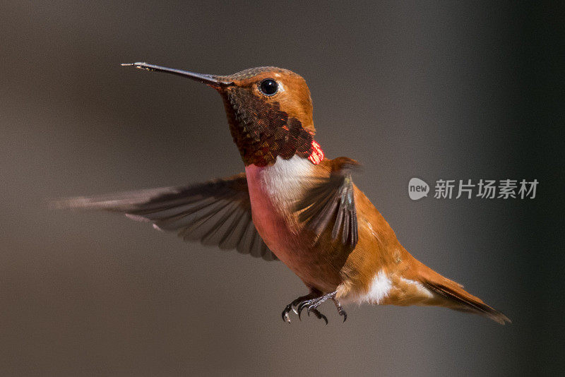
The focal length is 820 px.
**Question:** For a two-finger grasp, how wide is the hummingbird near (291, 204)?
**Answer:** That'd be about 2.0cm.

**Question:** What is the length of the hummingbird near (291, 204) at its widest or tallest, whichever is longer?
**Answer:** Roughly 7.3cm.

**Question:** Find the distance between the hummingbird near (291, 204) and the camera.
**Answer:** I'd estimate 12.9cm.

